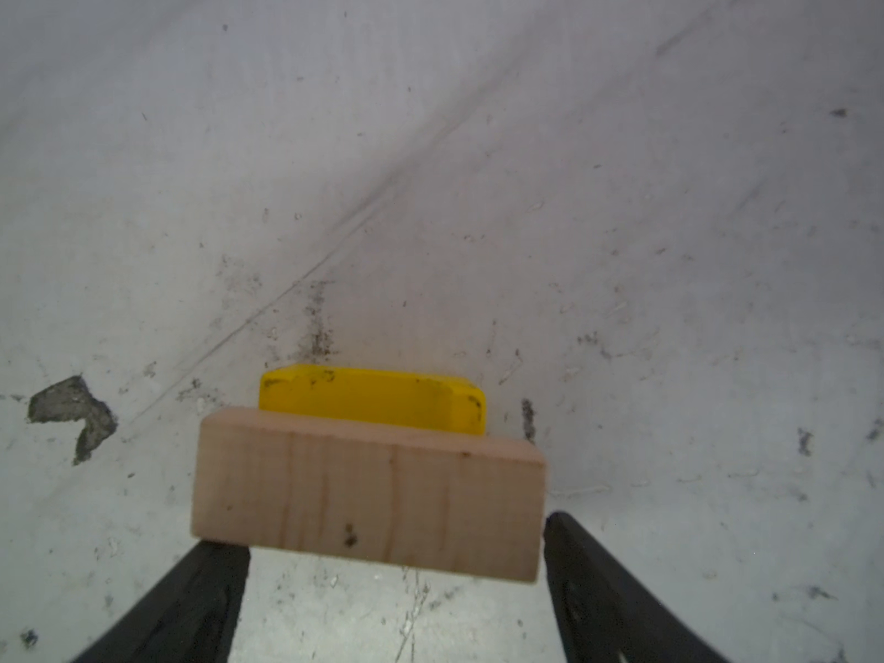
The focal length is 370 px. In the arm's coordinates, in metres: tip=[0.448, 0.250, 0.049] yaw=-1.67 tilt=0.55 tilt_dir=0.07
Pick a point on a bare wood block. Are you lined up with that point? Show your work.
Bare wood block: pixel (310, 484)
Where the gripper would land: (386, 534)
Gap right in the image ≈ -0.014 m
Gap up in the image ≈ 0.018 m
Image right, in the arm's axes = (cos(yaw), sin(yaw)) = (cos(-1.67), sin(-1.67)) = (-0.099, -0.995)
Image up, in the arm's axes = (-sin(yaw), cos(yaw)) = (0.995, -0.099)
Move = gap right × image right + gap up × image up = -0.014 × (-0.099, -0.995) + 0.018 × (0.995, -0.099) = (0.019, 0.012) m
New position = tip + move = (0.448, 0.250) + (0.019, 0.012) = (0.467, 0.262) m
Distance to move = √(0.019² + 0.012²) = 0.022 m
Lined up (within 0.02 m)? 0.022 ≥ 0.02, so no
